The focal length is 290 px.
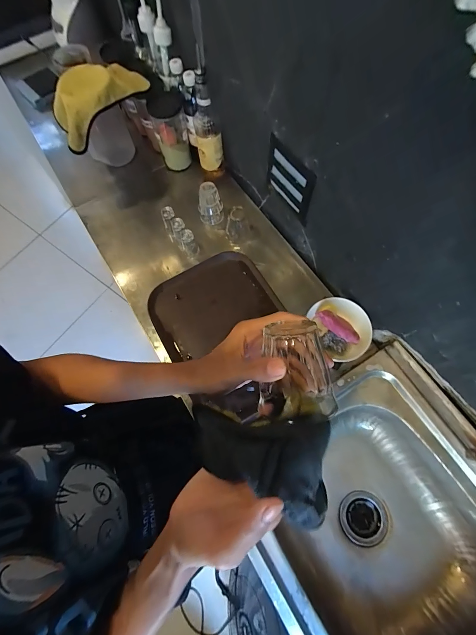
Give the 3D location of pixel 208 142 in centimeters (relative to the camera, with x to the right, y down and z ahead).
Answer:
(-8.1, -48.1, 80.1)

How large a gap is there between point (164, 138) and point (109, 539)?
3.002 ft

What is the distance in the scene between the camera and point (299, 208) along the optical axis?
685 millimetres

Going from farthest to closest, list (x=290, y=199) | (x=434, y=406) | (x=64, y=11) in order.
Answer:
(x=64, y=11) > (x=290, y=199) > (x=434, y=406)

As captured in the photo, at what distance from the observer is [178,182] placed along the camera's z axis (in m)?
0.931

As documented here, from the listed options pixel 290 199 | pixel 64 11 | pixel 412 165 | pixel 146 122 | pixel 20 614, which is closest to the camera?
pixel 20 614

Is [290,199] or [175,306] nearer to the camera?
[290,199]

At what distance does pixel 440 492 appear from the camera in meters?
0.672

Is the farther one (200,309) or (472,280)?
(200,309)

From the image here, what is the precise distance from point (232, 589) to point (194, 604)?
0.192 m

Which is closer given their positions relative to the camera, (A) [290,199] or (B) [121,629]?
(B) [121,629]

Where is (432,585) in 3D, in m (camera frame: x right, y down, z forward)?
(0.419, 0.578, 0.630)

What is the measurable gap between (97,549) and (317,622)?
1.605 feet

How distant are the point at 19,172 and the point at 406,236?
7.640ft

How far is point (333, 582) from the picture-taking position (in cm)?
63.9

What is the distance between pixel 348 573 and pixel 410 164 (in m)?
0.817

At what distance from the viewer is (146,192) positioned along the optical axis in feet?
3.012

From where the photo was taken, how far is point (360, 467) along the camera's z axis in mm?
738

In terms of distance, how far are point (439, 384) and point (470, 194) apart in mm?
378

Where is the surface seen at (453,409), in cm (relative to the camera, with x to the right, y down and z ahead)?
(42.5, 18.0, 57.6)

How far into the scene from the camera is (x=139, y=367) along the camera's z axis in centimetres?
35.2

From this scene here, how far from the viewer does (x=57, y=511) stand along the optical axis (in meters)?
0.283

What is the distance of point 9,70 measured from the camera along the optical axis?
1096 millimetres
